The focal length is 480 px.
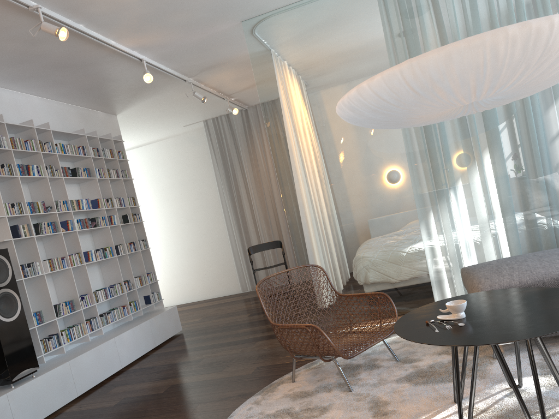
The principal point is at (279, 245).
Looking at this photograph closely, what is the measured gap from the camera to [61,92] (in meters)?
4.82

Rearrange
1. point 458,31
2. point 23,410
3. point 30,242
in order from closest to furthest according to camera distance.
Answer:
point 23,410 → point 458,31 → point 30,242

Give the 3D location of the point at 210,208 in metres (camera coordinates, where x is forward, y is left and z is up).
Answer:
(7.93, 1.13, 0.62)

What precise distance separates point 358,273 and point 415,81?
2.19m

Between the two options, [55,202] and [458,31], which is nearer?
[458,31]

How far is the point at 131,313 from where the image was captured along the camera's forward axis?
5.16 m

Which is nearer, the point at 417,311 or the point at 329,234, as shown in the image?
the point at 417,311

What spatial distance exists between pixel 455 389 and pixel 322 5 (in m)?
3.14

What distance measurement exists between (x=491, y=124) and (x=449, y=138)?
0.31 metres

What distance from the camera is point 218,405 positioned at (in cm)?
312

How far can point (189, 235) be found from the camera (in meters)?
8.08

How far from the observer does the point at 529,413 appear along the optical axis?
2124 mm

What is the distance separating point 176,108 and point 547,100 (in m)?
4.42

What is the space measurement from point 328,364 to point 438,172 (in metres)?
1.76

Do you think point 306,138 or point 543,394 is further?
point 306,138

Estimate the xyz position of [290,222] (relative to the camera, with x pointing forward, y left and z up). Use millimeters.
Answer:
(4217, -98, 205)

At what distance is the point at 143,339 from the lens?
5.03 m

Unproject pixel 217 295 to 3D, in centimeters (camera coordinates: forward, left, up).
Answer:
(809, 104, -84)

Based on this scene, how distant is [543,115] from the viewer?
362 centimetres

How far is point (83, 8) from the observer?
130 inches

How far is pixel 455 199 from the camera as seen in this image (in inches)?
152

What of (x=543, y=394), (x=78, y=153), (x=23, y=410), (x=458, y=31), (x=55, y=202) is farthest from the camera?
(x=78, y=153)

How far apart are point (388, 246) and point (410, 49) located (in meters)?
1.57
